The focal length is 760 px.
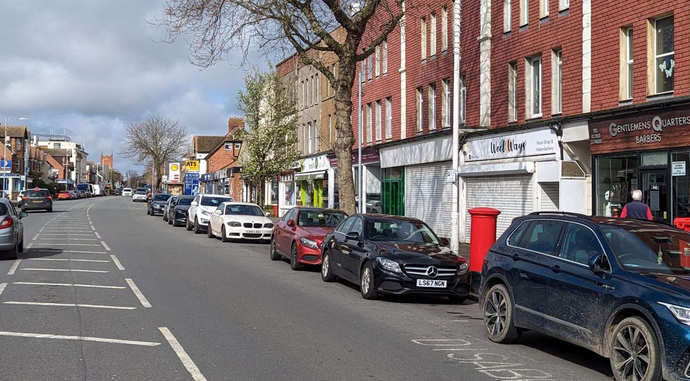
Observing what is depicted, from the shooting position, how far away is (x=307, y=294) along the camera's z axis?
511 inches

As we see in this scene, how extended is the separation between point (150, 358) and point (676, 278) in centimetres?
505

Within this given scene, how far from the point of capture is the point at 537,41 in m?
21.7

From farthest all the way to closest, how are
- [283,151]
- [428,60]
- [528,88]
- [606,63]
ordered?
[283,151]
[428,60]
[528,88]
[606,63]

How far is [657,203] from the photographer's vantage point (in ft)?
54.5

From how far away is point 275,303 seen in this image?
11696 millimetres

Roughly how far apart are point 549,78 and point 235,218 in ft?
37.2

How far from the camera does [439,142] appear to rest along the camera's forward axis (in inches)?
1076

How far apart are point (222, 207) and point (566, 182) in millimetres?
12489

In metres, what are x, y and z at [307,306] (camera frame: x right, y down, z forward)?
(-0.57, 1.75, 11.54)

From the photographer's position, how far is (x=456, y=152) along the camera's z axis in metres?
18.2

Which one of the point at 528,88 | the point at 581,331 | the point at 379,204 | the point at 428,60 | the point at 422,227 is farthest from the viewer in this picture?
the point at 379,204

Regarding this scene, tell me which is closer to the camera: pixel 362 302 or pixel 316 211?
pixel 362 302

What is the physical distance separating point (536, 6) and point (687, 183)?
8.18m

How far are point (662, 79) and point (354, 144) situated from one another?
21.9 m

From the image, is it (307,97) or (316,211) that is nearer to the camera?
(316,211)

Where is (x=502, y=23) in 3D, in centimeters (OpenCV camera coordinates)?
(487, -518, 2352)

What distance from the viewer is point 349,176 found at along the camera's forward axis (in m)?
21.7

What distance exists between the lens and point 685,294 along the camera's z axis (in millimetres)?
6445

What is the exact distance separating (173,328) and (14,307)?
281 cm

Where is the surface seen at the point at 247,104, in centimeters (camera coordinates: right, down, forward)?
(-523, -462, 4109)

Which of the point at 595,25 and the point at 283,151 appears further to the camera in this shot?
the point at 283,151

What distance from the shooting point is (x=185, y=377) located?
6787mm
